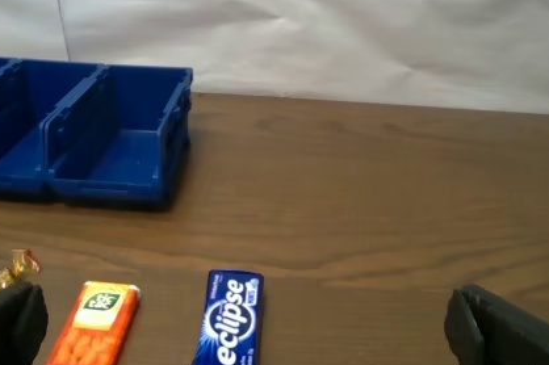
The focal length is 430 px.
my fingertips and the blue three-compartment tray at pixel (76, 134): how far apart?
Around 34.0 centimetres.

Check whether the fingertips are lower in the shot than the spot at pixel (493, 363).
No.

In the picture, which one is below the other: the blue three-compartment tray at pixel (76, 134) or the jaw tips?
The jaw tips.

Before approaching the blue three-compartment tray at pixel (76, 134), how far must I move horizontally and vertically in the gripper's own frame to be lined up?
16.6 centimetres to the left, then 9.9 centimetres down.

